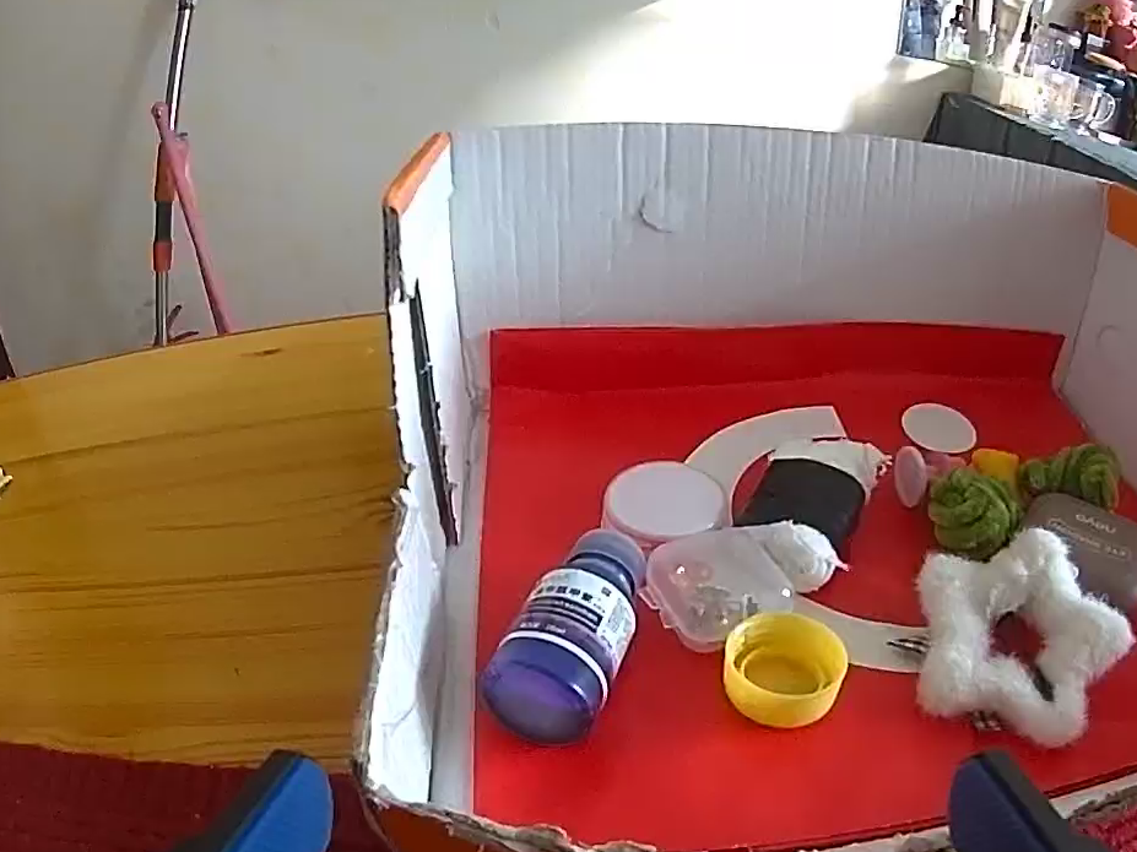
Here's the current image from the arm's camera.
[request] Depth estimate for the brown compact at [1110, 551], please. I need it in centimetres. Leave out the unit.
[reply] 20.5
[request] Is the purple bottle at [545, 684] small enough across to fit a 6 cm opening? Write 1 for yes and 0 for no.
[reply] 1
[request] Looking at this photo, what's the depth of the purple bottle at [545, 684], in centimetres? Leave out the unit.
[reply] 16.0
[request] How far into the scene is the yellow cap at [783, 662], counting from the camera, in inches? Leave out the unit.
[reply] 7.5
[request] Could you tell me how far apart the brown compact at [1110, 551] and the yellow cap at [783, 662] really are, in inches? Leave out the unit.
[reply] 4.6
